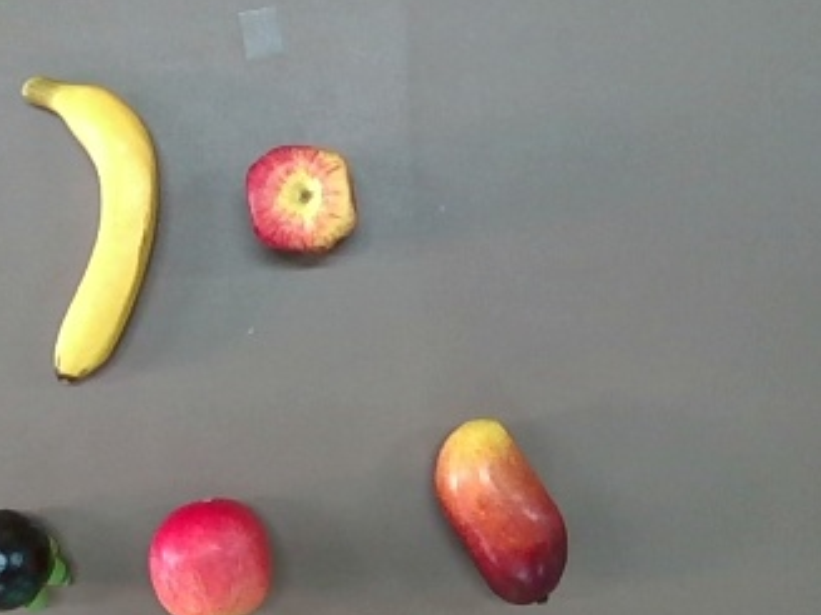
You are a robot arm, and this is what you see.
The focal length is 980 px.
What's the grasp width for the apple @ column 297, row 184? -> About 6.2 centimeters
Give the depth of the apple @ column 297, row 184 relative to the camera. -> About 56.9 centimeters
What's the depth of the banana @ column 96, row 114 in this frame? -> About 60.0 centimeters
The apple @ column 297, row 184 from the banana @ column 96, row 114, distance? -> About 13.7 centimeters
